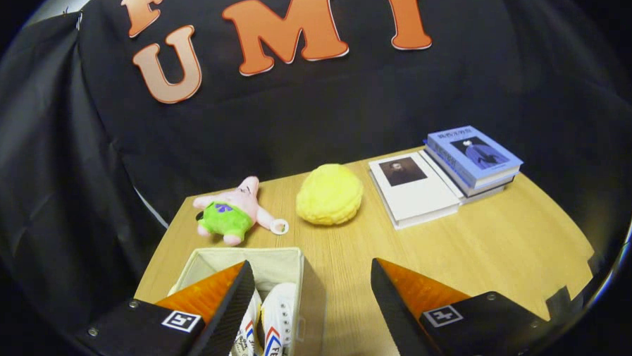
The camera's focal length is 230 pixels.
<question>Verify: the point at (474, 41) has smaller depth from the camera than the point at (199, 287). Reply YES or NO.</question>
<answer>NO</answer>
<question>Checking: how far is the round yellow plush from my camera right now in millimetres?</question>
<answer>495 millimeters</answer>
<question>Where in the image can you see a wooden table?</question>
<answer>(487, 244)</answer>
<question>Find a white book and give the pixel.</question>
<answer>(413, 188)</answer>
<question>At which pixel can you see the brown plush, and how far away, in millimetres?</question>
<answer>no brown plush in this image</answer>
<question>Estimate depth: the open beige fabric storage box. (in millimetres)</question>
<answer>251 millimeters</answer>
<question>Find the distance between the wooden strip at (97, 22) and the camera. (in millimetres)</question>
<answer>not visible</answer>
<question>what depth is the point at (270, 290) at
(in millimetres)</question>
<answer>372 millimeters</answer>
